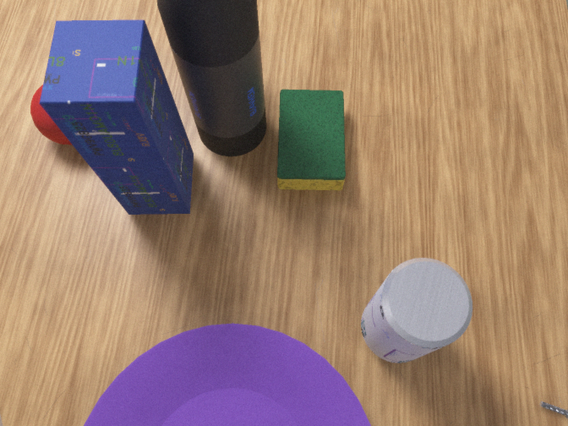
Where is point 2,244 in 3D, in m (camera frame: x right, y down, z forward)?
(-0.282, 0.032, 0.504)

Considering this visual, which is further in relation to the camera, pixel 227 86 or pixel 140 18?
pixel 140 18

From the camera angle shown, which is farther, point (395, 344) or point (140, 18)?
point (140, 18)

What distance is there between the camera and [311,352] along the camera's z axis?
1.439 feet

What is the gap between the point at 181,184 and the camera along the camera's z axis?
473mm

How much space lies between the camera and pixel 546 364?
0.46m

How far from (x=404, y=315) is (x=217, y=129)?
0.842 feet

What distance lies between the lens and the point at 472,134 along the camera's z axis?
0.55m

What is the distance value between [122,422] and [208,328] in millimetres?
105

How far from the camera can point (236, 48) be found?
0.39 metres

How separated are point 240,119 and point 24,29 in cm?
33.0

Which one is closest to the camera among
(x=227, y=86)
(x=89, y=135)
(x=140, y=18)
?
(x=89, y=135)

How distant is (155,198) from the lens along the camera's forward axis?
1.563ft

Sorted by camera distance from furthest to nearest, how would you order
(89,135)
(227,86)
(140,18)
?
(140,18), (227,86), (89,135)

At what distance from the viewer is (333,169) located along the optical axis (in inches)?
19.57

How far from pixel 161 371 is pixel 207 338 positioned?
4.9 cm

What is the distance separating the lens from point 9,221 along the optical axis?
51.4 cm

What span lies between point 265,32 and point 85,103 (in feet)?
1.07

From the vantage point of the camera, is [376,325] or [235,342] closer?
[376,325]

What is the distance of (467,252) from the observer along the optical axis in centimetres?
49.6

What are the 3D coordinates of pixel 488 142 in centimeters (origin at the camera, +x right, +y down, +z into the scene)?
(22.6, -7.8, 54.3)

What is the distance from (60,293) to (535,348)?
0.46 metres

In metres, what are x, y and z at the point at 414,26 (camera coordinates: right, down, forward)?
(0.160, -0.228, 0.605)
